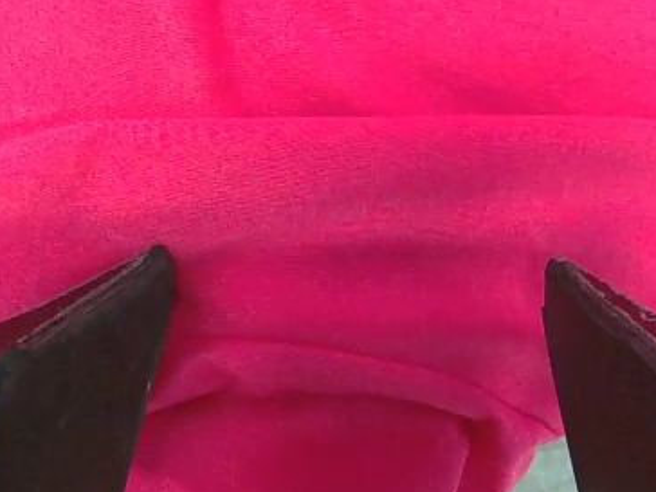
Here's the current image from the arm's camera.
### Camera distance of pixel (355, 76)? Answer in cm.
15.0 centimetres

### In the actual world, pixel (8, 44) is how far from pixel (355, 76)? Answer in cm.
6.8 centimetres

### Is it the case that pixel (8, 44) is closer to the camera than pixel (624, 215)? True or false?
true

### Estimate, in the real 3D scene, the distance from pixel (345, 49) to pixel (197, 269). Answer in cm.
5.6 centimetres

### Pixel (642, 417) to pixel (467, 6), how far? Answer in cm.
9.5 centimetres

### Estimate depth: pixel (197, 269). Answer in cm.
15.2 centimetres

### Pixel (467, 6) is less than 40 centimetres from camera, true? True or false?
true

